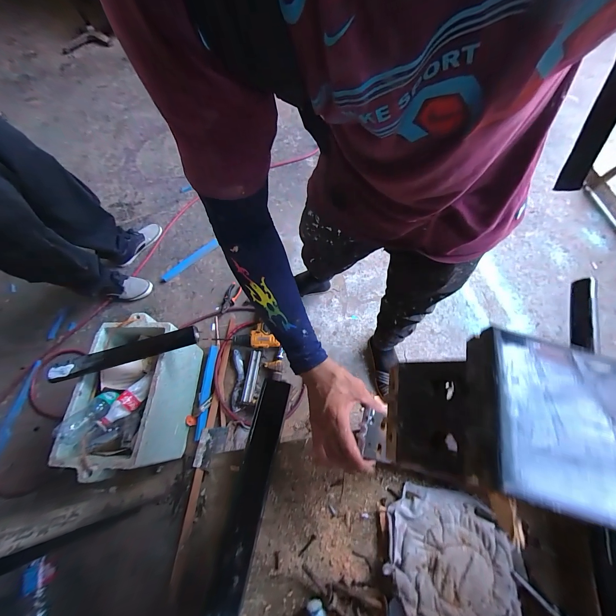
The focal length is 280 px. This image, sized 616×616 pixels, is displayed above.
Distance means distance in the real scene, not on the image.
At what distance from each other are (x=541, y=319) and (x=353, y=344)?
0.813 metres

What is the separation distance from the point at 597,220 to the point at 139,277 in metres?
2.240

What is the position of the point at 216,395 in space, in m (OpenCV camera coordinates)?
(-0.344, 0.326, 1.029)

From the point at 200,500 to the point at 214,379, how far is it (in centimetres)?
39.0

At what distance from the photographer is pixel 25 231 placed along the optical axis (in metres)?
0.739

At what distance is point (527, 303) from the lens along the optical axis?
3.920 ft

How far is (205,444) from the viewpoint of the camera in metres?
0.960

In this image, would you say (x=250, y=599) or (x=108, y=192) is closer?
(x=250, y=599)

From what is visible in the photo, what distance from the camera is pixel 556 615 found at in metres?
0.355

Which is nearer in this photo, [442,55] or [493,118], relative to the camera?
[442,55]

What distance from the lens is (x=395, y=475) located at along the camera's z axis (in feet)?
1.461

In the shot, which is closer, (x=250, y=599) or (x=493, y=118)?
(x=493, y=118)

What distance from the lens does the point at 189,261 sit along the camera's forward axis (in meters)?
1.301

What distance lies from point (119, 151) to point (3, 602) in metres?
1.999

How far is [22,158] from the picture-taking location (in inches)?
30.98

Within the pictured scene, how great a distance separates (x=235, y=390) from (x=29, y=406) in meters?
0.853

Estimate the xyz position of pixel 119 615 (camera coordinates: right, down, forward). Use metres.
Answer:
(-0.533, 0.868, 0.776)

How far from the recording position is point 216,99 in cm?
21.1

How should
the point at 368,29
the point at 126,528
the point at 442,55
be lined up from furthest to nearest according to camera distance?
the point at 126,528, the point at 442,55, the point at 368,29

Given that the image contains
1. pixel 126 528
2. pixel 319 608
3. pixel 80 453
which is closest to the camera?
pixel 319 608

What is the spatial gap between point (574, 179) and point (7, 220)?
1.124 metres

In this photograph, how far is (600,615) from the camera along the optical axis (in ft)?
1.169

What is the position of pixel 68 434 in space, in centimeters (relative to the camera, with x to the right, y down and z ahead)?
(-62.7, 33.1, 72.1)
